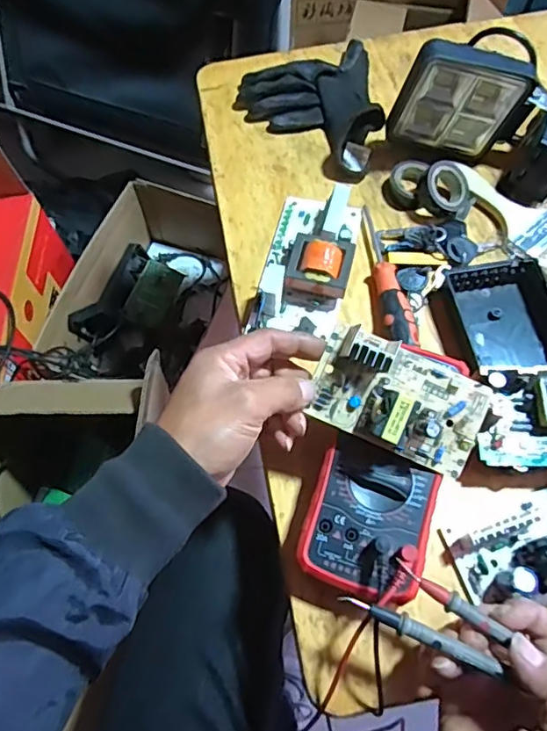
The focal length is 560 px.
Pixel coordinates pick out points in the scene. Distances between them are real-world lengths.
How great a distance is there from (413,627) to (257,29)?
0.779m

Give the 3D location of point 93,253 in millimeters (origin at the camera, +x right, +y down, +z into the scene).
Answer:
(-323, -201, 998)

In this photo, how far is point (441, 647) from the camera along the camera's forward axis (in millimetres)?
336

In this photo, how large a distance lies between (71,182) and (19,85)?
218 millimetres

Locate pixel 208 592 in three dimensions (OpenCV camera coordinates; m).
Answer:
(-0.056, 0.194, 0.482)

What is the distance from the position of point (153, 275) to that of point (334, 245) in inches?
25.92

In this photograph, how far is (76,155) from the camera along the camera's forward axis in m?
1.224

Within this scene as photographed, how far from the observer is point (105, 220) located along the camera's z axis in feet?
3.296

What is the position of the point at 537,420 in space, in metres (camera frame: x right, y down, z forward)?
(0.198, 0.041, 0.421)

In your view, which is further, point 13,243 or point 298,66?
point 13,243

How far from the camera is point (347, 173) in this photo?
56.9cm

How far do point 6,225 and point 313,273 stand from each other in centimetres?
65.8

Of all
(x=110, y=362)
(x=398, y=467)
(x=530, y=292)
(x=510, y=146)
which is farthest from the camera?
(x=110, y=362)

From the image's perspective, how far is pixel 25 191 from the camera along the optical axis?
36.54 inches

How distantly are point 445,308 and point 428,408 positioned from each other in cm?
14.5

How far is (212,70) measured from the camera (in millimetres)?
652

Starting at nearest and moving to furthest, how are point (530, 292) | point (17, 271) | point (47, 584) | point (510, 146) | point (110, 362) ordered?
point (47, 584)
point (530, 292)
point (510, 146)
point (17, 271)
point (110, 362)

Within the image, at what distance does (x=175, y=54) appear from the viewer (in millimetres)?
899

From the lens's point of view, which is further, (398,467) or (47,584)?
(398,467)

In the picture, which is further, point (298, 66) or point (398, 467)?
point (298, 66)

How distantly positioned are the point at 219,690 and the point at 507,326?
395 mm

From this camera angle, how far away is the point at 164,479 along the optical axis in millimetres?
325

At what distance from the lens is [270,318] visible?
50.3 centimetres
